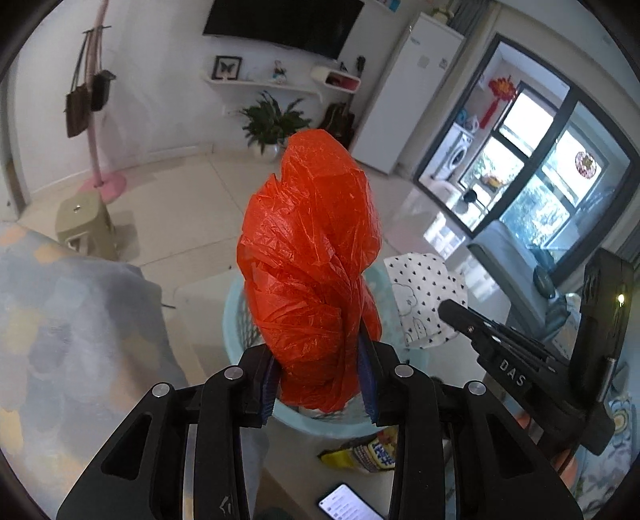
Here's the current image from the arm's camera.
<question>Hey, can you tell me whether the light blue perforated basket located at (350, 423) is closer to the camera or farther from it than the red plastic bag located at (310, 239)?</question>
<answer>farther</answer>
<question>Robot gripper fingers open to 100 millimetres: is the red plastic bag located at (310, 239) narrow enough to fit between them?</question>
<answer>yes</answer>
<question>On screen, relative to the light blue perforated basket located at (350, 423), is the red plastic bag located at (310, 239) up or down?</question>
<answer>up</answer>
